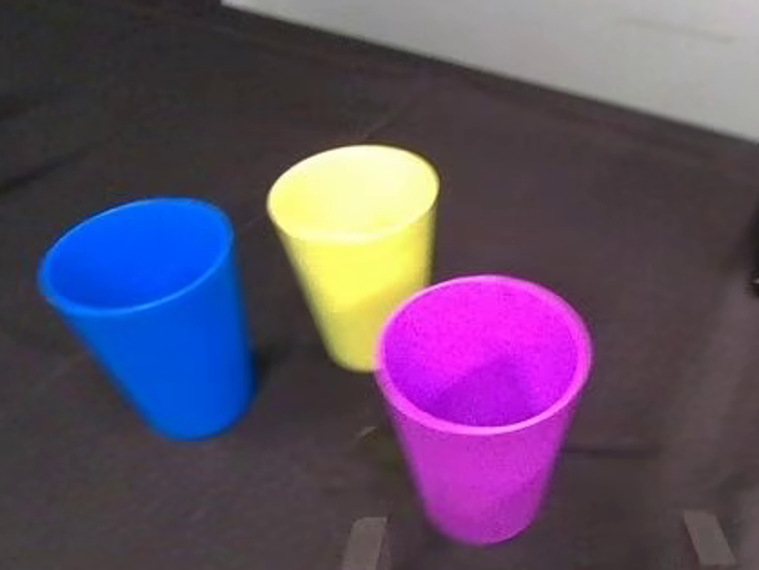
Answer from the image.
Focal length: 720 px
(1) Teleop here, how wide is the blue cup at (144, 276) so I can set the jaws? No need to be exact. Spell it out.
Solution: Fifty-nine millimetres.
(2) Okay, and how long is the blue cup at (144, 276)? No need to be exact. Spell it out.
Solution: Ninety-one millimetres.
(3) Can you tell how far the blue cup at (144, 276) is from the camera? No need to be exact. Spell it out.
Solution: Two hundred eighty-five millimetres.
(4) i need the depth for the purple cup at (483, 363)
No need to be exact. Spell it out.
Solution: Two hundred sixty-one millimetres.
